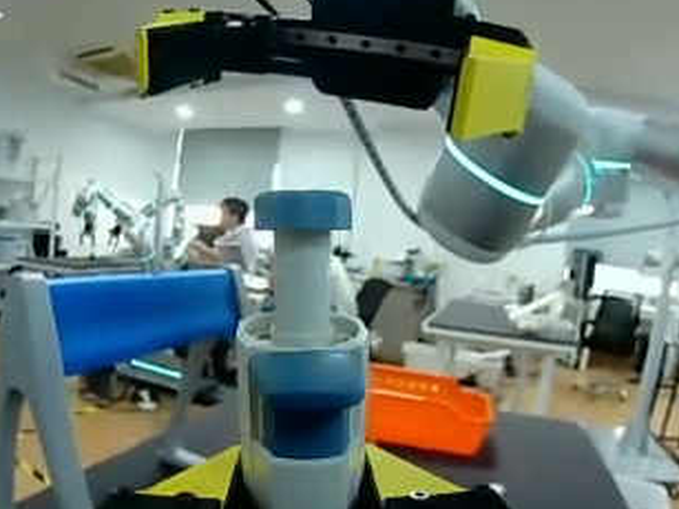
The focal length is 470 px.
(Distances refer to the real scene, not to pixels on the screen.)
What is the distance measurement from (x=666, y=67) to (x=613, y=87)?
66.8 cm

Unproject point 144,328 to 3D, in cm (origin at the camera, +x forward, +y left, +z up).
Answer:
(36.2, 16.0, -6.1)

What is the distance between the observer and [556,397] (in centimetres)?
353.0

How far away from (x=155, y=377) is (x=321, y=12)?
113.57 inches

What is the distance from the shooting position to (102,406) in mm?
2386

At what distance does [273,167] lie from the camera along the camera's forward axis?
5804 mm

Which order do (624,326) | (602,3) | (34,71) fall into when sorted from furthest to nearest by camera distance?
1. (34,71)
2. (624,326)
3. (602,3)

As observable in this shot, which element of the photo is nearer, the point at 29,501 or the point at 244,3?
the point at 29,501

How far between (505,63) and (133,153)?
6.474 metres

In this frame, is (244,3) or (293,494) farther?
(244,3)

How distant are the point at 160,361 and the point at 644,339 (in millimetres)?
4473

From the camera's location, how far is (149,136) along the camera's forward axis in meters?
6.008

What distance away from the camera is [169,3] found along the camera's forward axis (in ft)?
9.082

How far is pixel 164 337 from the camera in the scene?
0.385m

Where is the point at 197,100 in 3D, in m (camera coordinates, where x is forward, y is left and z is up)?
(4.951, 1.570, 1.757)

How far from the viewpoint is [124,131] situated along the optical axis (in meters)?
5.571

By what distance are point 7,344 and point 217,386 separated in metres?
1.905

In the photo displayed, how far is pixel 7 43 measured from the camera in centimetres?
306.1

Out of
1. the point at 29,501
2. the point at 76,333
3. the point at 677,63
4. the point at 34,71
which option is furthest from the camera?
the point at 34,71

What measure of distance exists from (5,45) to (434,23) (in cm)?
455.0

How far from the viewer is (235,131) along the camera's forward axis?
586.2 cm

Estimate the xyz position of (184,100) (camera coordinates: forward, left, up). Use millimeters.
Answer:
(5000, 1748, 1789)

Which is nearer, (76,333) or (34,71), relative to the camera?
(76,333)
